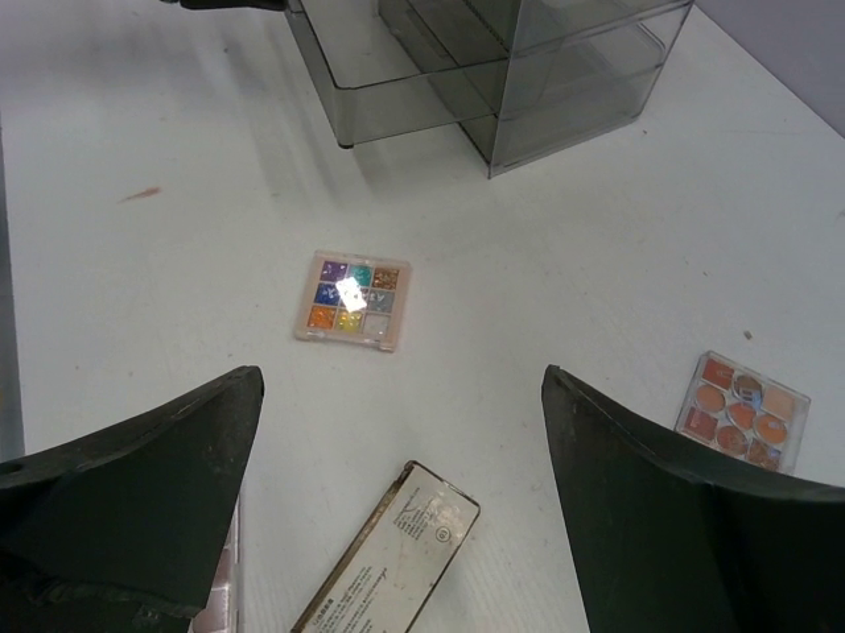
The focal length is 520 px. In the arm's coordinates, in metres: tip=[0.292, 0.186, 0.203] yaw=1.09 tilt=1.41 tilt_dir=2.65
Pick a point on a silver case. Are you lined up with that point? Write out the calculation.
Silver case: at (390, 554)
Where the gripper would land, going straight down: (397, 504)
Error right in the image ≈ -0.003 m
Error up in the image ≈ -0.026 m
Image right, in the arm's axes = (cos(yaw), sin(yaw)) = (cos(1.09), sin(1.09)) = (0.462, 0.887)
Image up, in the arm's axes = (-sin(yaw), cos(yaw)) = (-0.887, 0.462)
Move = error right · image right + error up · image up = -0.003 · (0.462, 0.887) + (-0.026) · (-0.887, 0.462) = (0.022, -0.015) m
Goal = tip + move = (0.292, 0.186) + (0.022, -0.015) = (0.314, 0.171) m
Distance to move = √(0.022² + (-0.015)²) = 0.027 m
Lined up (within 0.02 m)? 0.027 ≥ 0.02, so no
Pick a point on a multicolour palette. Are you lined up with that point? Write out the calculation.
Multicolour palette: at (353, 301)
Where the gripper would land, going straight down: (397, 504)
Error right in the image ≈ -0.036 m
Error up in the image ≈ 0.142 m
Image right, in the arm's axes = (cos(yaw), sin(yaw)) = (cos(1.09), sin(1.09)) = (0.462, 0.887)
Image up, in the arm's axes = (-sin(yaw), cos(yaw)) = (-0.887, 0.462)
Move = error right · image right + error up · image up = -0.036 · (0.462, 0.887) + 0.142 · (-0.887, 0.462) = (-0.143, 0.034) m
Goal = tip + move = (0.292, 0.186) + (-0.143, 0.034) = (0.149, 0.220) m
Distance to move = √((-0.143)² + 0.034²) = 0.147 m
Lined up (within 0.02 m)? 0.147 ≥ 0.02, so no
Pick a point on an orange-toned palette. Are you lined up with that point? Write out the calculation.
Orange-toned palette: at (743, 412)
Where the gripper would land, going straight down: (397, 504)
Error right in the image ≈ 0.227 m
Error up in the image ≈ 0.060 m
Image right, in the arm's axes = (cos(yaw), sin(yaw)) = (cos(1.09), sin(1.09)) = (0.462, 0.887)
Image up, in the arm's axes = (-sin(yaw), cos(yaw)) = (-0.887, 0.462)
Move = error right · image right + error up · image up = 0.227 · (0.462, 0.887) + 0.060 · (-0.887, 0.462) = (0.052, 0.229) m
Goal = tip + move = (0.292, 0.186) + (0.052, 0.229) = (0.344, 0.415) m
Distance to move = √(0.052² + 0.229²) = 0.235 m
Lined up (within 0.02 m)? 0.235 ≥ 0.02, so no
